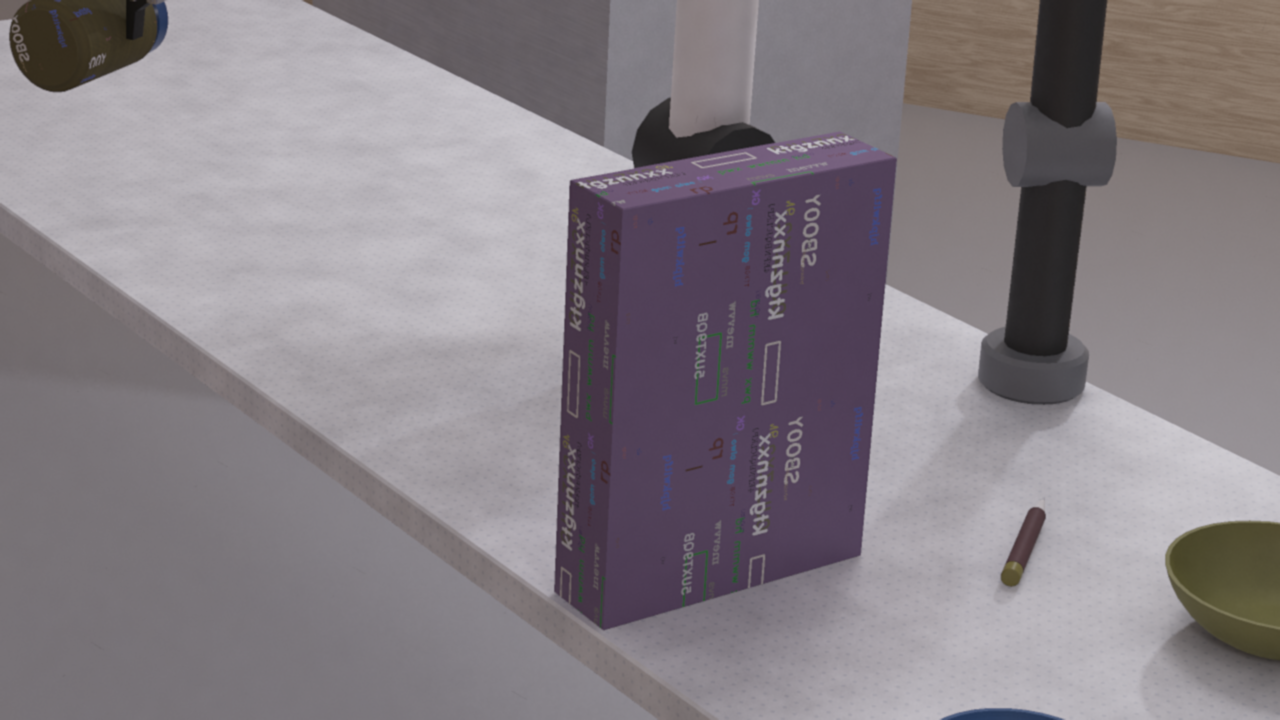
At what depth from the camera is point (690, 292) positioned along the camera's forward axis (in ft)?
5.19

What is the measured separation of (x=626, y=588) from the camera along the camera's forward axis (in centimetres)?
164.1

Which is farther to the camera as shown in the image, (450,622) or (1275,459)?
(1275,459)

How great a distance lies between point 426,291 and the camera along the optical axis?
2154 mm

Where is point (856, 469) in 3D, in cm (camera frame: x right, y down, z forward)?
(14.4, 7.3, 172.1)

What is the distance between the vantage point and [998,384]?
6.569 feet

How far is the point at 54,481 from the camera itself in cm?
320.6

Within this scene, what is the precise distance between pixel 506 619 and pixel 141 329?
0.93 m

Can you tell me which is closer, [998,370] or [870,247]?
[870,247]

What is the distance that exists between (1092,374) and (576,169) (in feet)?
4.64

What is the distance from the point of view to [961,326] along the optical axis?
213.8 centimetres

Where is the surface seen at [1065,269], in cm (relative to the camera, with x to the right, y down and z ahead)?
(32.5, -6.9, 197.3)

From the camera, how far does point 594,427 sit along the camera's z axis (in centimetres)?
160.4

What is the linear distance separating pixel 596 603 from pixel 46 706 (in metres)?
1.25

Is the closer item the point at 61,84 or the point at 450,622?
the point at 61,84

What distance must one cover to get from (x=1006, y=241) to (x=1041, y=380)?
2185mm

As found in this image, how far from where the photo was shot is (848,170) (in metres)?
1.62

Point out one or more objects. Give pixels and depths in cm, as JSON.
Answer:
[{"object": "jar", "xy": [79, 40], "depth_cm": 162.7}, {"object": "box", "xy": [718, 372], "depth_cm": 161.9}]
